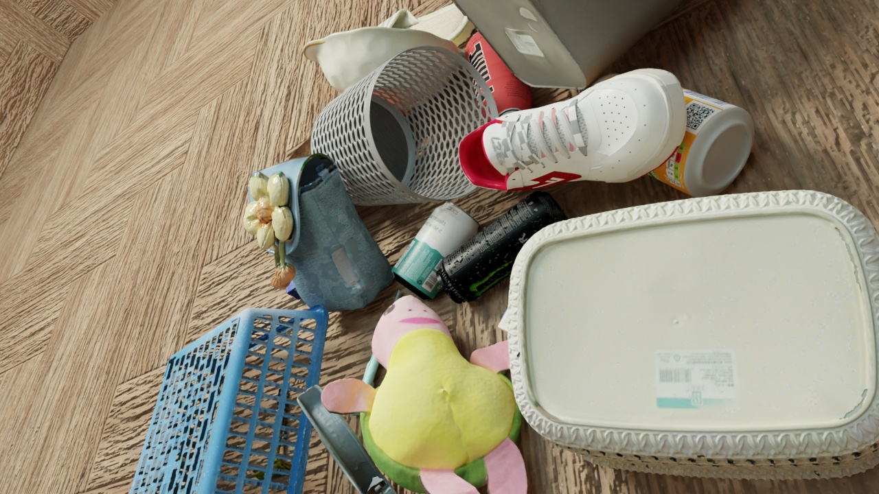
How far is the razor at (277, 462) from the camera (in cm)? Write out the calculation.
Edge pixels: (287, 421), (255, 477)
Real size across the view ≈ 7.4 cm
Apparent size = √((287 - 255)² + (477 - 421)²) = 64 px
Focal length ≈ 630 px
Distance = focal length · real size / apparent size = 630 · 7.4 / 64 = 72.8 cm
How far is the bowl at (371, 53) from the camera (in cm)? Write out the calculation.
Edge pixels: (304, 47), (462, 55)
Real size across the view ≈ 20.6 cm
Apparent size = √((462 - 304)² + (55 - 47)²) = 158 px
Distance = focal length · real size / apparent size = 630 · 20.6 / 158 = 82.1 cm
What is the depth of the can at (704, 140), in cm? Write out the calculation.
Edge pixels: (727, 103), (690, 196)
Real size across the view ≈ 9.0 cm
Apparent size = √((727 - 690)² + (196 - 103)²) = 100 px
Distance = focal length · real size / apparent size = 630 · 9.0 / 100 = 56.7 cm
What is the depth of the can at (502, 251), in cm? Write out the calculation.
Edge pixels: (443, 290), (558, 204)
Real size across the view ≈ 14.2 cm
Apparent size = √((558 - 443)² + (290 - 204)²) = 144 px
Distance = focal length · real size / apparent size = 630 · 14.2 / 144 = 62.1 cm
